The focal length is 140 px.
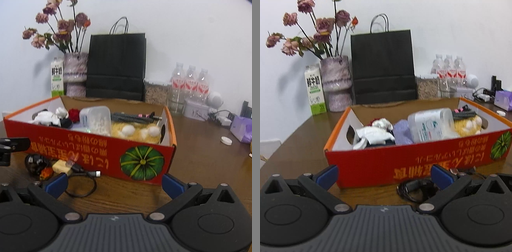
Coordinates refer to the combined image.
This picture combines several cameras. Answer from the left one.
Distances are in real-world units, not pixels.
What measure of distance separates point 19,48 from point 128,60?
88.2cm

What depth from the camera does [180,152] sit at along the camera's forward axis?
0.30m

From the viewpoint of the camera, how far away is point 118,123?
26.8cm

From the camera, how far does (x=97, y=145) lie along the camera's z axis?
192mm

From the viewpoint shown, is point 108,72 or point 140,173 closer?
point 140,173

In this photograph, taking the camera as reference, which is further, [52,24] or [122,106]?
[52,24]

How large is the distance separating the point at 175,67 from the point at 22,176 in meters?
0.71

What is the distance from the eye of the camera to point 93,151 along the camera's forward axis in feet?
0.65

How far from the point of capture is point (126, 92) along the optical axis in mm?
613

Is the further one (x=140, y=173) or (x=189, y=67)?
(x=189, y=67)

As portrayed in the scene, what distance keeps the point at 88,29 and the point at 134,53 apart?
337mm

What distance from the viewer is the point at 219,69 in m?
0.58

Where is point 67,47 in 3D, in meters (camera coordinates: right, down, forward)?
(-0.274, -0.391, 0.585)

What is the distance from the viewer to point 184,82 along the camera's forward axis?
0.61 metres

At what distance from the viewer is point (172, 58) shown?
0.62 meters

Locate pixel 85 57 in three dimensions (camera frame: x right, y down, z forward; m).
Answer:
(-0.186, -0.332, 0.620)

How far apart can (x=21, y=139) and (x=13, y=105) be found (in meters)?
1.15
